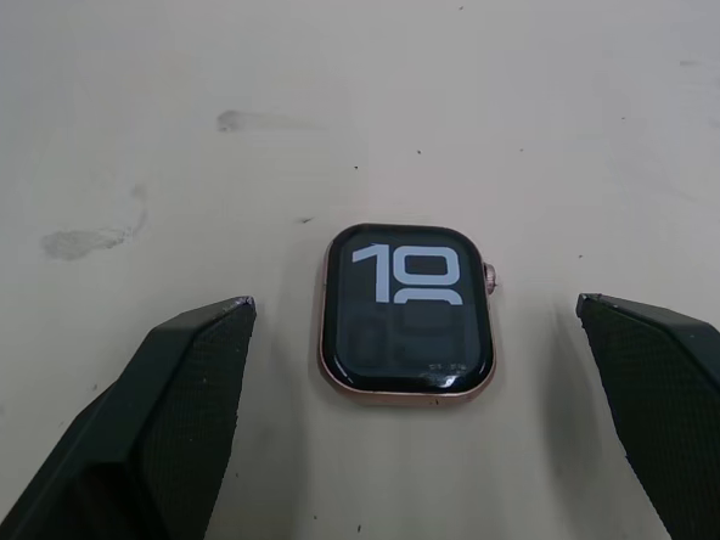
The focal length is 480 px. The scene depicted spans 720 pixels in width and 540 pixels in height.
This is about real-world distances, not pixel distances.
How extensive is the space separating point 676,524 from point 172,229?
11.7 centimetres

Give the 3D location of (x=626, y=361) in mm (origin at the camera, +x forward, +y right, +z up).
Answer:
(83, 48, -16)

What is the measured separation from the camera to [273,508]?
86mm

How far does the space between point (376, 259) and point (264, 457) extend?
0.046m

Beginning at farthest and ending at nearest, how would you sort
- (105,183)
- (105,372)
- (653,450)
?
(105,183) → (105,372) → (653,450)

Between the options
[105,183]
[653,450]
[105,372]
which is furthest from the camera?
[105,183]

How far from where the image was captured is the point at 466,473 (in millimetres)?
91

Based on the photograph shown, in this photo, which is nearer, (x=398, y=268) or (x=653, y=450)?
(x=653, y=450)

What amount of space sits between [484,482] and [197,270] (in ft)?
0.254

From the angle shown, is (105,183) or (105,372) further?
(105,183)

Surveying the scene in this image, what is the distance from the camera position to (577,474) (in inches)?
3.60

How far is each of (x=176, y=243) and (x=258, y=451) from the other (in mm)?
55

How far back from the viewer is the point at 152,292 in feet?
0.358

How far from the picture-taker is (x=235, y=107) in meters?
0.144

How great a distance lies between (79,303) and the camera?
0.352 ft

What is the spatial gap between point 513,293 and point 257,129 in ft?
0.281

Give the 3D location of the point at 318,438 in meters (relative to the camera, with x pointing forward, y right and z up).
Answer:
(0.093, -0.008, -0.033)

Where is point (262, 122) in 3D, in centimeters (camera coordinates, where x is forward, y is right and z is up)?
(14.1, -2.9, 4.4)

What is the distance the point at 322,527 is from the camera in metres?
0.085

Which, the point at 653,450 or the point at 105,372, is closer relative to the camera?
the point at 653,450

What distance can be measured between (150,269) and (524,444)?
0.091 meters

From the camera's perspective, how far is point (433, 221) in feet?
0.402

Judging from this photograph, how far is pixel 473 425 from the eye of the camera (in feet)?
0.313
